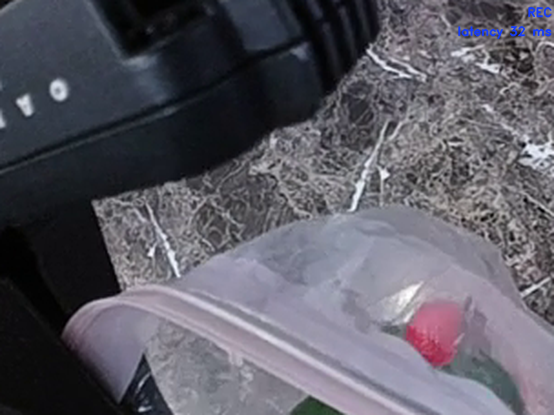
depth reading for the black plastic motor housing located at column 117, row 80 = 4.9 cm.
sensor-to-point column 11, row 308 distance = 10.1 cm.
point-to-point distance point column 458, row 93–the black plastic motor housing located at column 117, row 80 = 44.3 cm.
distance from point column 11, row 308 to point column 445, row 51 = 44.9 cm.
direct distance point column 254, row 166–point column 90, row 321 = 38.9 cm.
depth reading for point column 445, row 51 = 48.5 cm.
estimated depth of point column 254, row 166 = 49.2 cm.
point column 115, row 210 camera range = 52.1 cm.
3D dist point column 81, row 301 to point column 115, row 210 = 41.8 cm.
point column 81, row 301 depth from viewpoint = 11.5 cm.
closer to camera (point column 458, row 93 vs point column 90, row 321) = Point column 90, row 321.
